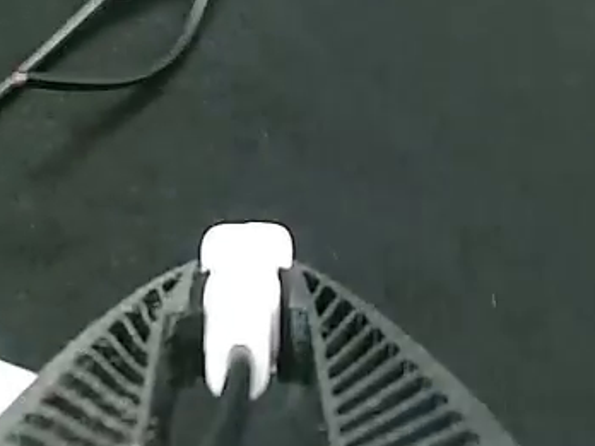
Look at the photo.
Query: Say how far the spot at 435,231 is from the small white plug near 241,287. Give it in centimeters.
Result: 10.5 centimeters
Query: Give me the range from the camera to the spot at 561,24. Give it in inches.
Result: 11.3 inches
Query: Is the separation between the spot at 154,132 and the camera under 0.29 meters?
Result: yes
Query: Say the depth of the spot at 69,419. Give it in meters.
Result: 0.094 meters
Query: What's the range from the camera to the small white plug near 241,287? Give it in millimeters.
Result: 129 millimeters
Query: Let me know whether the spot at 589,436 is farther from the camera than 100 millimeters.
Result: yes
